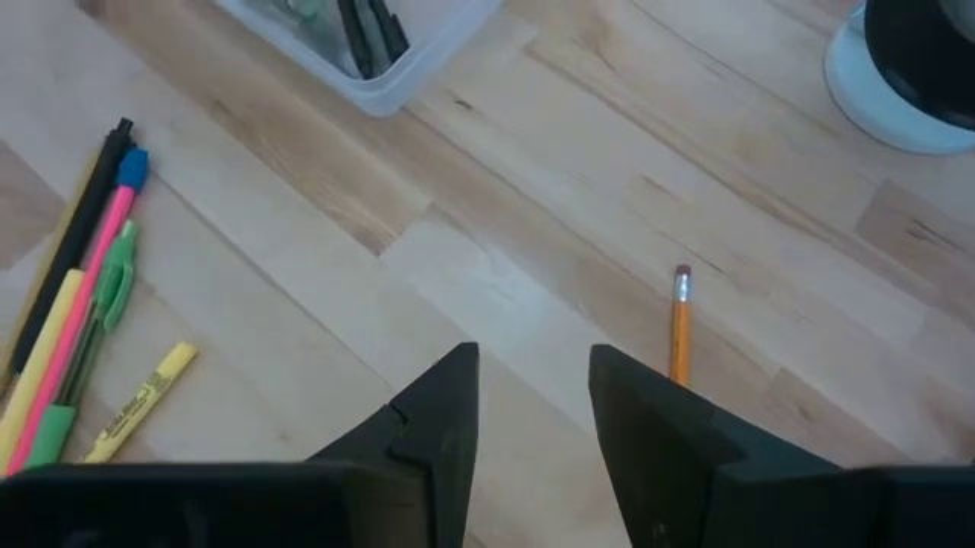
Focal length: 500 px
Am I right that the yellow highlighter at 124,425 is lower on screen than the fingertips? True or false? True.
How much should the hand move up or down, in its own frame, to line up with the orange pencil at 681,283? The gripper should go 3.9 centimeters down.
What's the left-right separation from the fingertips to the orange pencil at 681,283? From here, 9.0 centimeters right.
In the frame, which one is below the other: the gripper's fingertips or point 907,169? The gripper's fingertips appear below point 907,169 in the frame.
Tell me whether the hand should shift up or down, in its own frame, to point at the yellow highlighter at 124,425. You'd move down.
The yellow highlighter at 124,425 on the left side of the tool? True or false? true
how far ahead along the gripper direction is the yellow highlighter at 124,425 9.6 centimeters from the fingertips.
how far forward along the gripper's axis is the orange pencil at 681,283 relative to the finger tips 14.4 centimeters along the approach axis.
